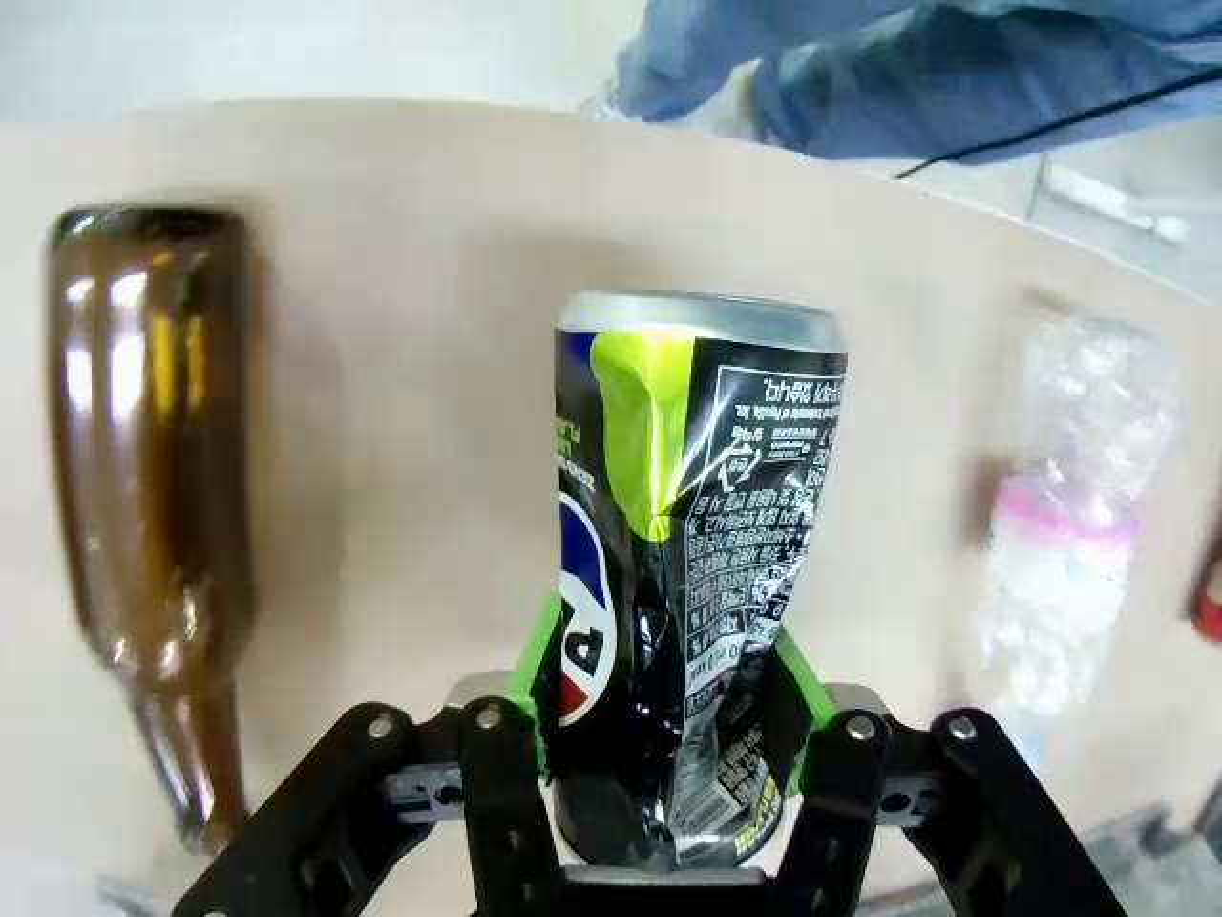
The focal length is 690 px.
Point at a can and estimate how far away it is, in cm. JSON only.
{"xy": [697, 554], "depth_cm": 10.4}
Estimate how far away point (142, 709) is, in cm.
15.4
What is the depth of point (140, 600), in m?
0.139
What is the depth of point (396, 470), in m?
0.187
